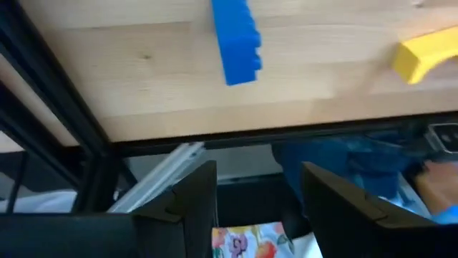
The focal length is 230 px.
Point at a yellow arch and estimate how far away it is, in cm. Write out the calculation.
Pixel: (422, 53)
Edges: (421, 35), (431, 69)
Size in the image = √((431 − 421)² + (69 − 35)²) = 35 px
Physical size ≈ 3.3 cm
Depth = focal length × physical size / size in the image = 230 × 3.3 / 35 = 21.7 cm
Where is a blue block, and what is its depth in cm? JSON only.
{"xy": [236, 39], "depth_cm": 12.9}
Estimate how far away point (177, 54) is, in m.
0.204
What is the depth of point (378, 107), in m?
0.293
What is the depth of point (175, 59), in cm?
20.8
